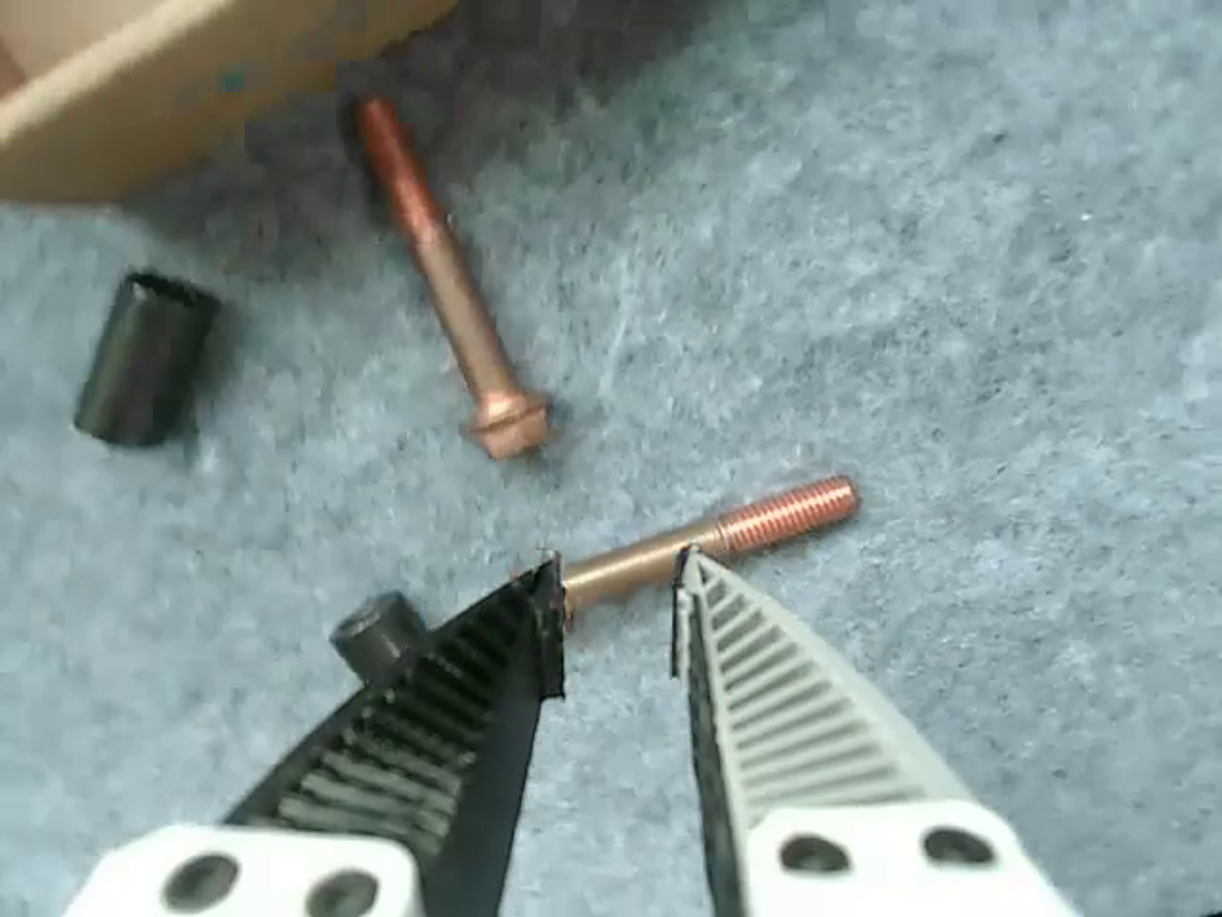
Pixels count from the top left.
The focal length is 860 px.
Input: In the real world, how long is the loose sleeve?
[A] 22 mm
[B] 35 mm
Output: B
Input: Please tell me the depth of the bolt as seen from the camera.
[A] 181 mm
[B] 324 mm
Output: A
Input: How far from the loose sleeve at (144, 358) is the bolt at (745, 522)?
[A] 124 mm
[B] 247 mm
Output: A
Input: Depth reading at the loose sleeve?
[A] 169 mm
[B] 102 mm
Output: A
